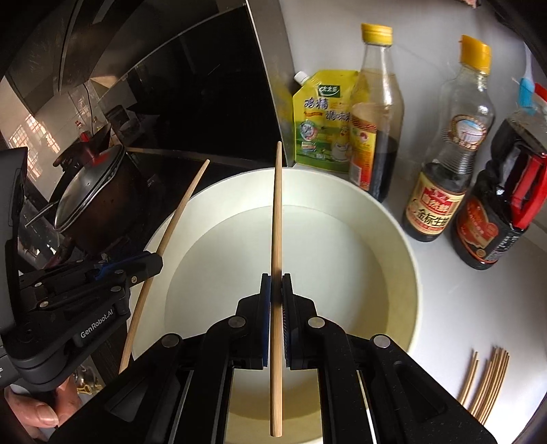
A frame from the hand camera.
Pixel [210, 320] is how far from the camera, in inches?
approximately 8.4 inches

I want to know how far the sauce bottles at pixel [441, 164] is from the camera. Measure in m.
approximately 0.155 metres

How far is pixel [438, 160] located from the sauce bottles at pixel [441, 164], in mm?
approximately 5 millimetres

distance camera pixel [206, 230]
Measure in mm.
approximately 286 millimetres

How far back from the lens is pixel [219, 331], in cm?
approximately 7.1 centimetres

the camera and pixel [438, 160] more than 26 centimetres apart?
no

